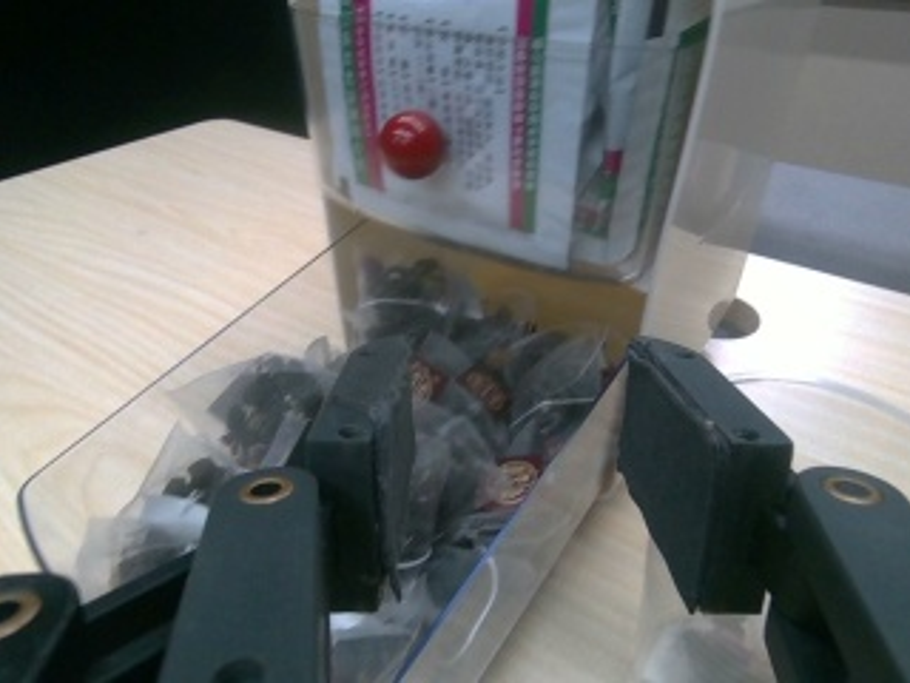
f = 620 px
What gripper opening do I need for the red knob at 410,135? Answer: 17 millimeters
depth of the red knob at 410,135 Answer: 155 millimeters
